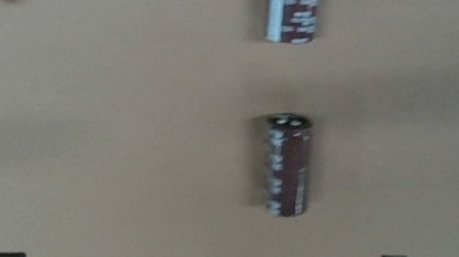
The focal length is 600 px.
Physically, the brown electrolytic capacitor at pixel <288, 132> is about 6.7 centimetres in length.
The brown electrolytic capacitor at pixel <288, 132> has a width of 2.6 centimetres.
